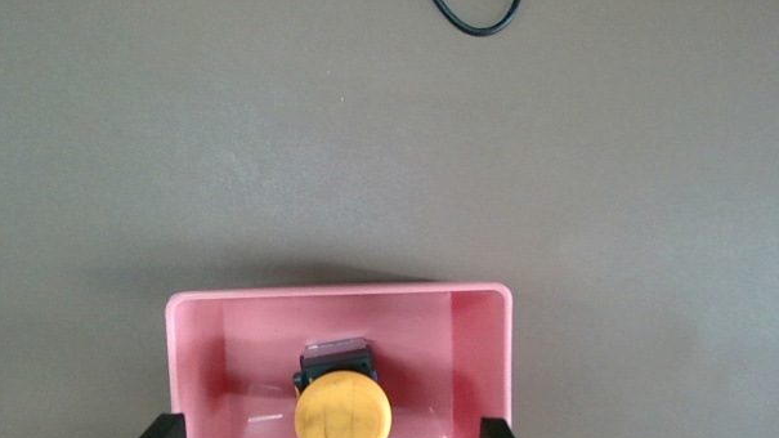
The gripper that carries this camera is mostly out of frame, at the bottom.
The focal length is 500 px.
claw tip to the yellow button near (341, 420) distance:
35 millimetres
